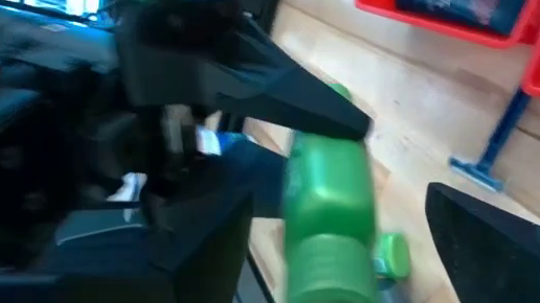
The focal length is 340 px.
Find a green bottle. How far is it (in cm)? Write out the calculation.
Position in the image: (329, 194)
Edge pixels: (285, 235), (375, 232)
Apparent span = √((375 − 285)² + (235 − 232)²) = 90 px
Actual span ≈ 2.3 cm
Distance from the camera = focal length × actual span / apparent span = 340 × 2.3 / 90 = 8.7 cm
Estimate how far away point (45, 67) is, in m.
0.12
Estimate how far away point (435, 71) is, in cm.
29.1
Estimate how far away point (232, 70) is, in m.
0.11
